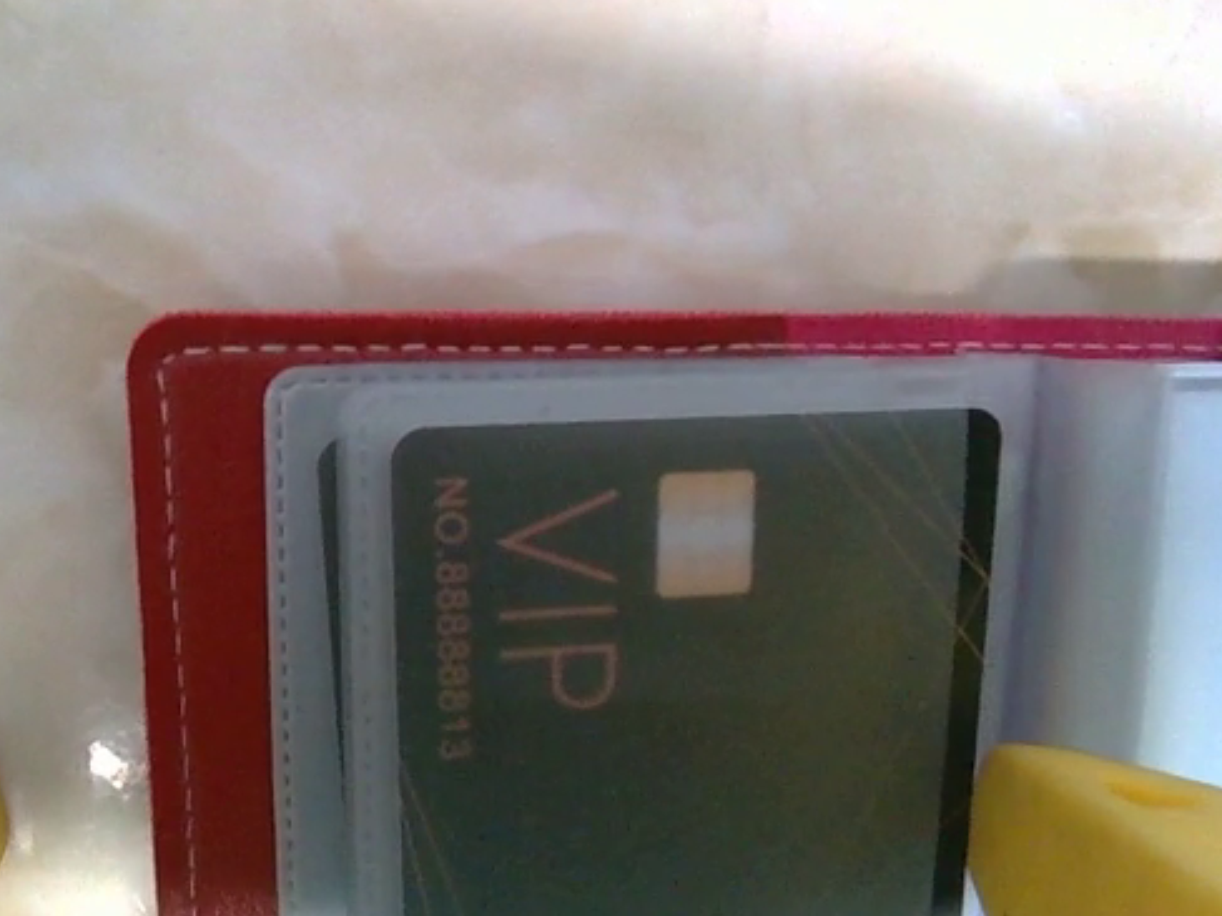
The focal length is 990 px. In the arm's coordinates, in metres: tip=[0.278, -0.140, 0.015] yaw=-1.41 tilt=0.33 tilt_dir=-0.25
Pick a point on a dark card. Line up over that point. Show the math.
Dark card: at (691, 638)
Spot straight below the gripper: (478, 787)
Gap right in the image ≈ 0.015 m
Gap up in the image ≈ 0.020 m
Image right, in the arm's axes = (cos(yaw), sin(yaw)) = (cos(-1.41), sin(-1.41)) = (0.160, -0.987)
Image up, in the arm's axes = (-sin(yaw), cos(yaw)) = (0.987, 0.160)
Move = gap right · image right + gap up · image up = 0.015 · (0.160, -0.987) + 0.020 · (0.987, 0.160) = (0.022, -0.012) m
Goal = tip + move = (0.278, -0.140) + (0.022, -0.012) = (0.300, -0.152) m
Length of the move = √(0.022² + (-0.012)²) = 0.025 m
Lined up before moving (within 0.02 m)? 0.025 ≥ 0.02, so no
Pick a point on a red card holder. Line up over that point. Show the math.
Red card holder: at (204, 370)
Spot straight below the gripper: (478, 787)
Gap right in the image ≈ -0.024 m
Gap up in the image ≈ 0.040 m
Image right, in the arm's axes = (cos(yaw), sin(yaw)) = (cos(-1.41), sin(-1.41)) = (0.160, -0.987)
Image up, in the arm's axes = (-sin(yaw), cos(yaw)) = (0.987, 0.160)
Move = gap right · image right + gap up · image up = -0.024 · (0.160, -0.987) + 0.040 · (0.987, 0.160) = (0.036, 0.030) m
Goal = tip + move = (0.278, -0.140) + (0.036, 0.030) = (0.314, -0.110) m
Length of the move = √(0.036² + 0.030²) = 0.047 m
Lined up before moving (within 0.02 m)? 0.047 ≥ 0.02, so no
